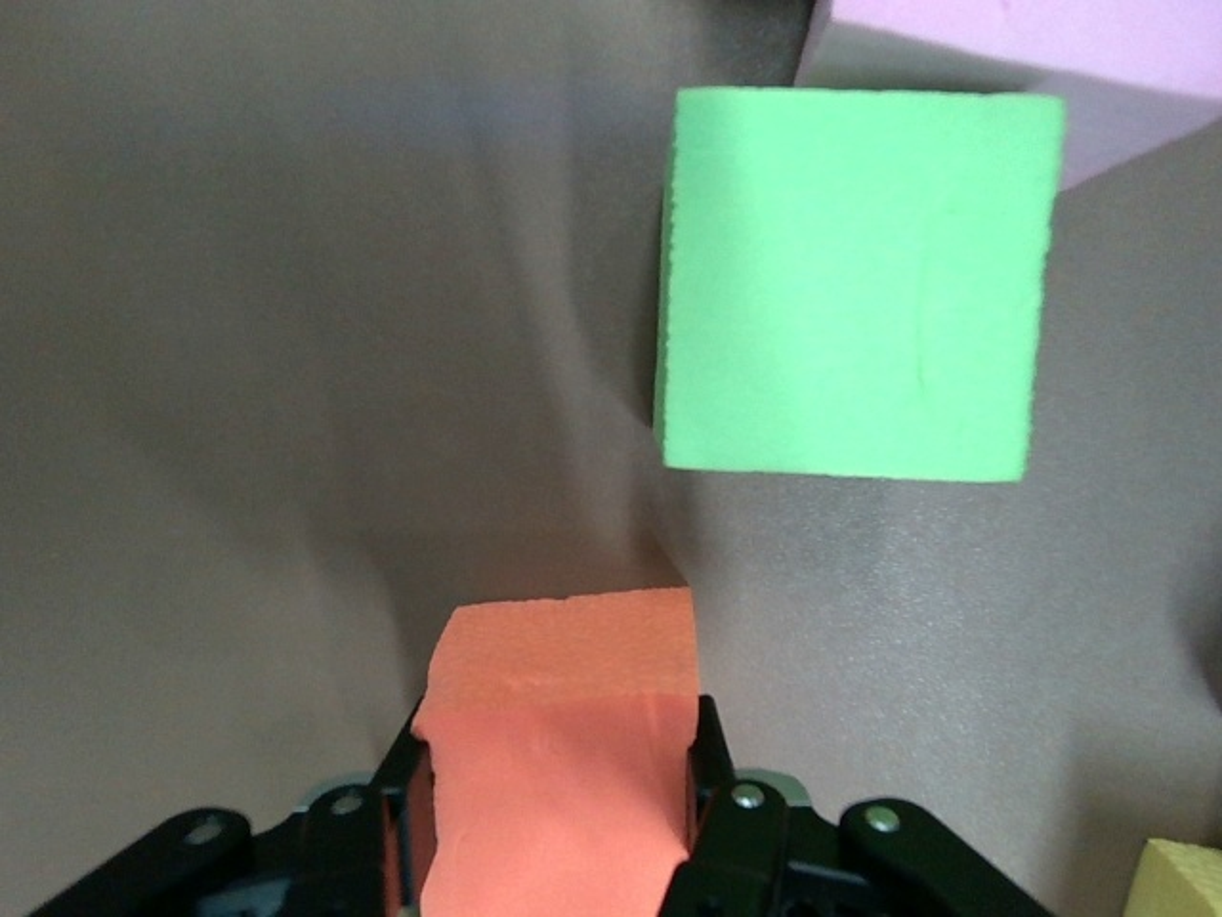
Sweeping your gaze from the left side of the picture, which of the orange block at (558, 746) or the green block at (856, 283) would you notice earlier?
the orange block

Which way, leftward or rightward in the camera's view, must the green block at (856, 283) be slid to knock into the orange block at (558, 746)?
leftward

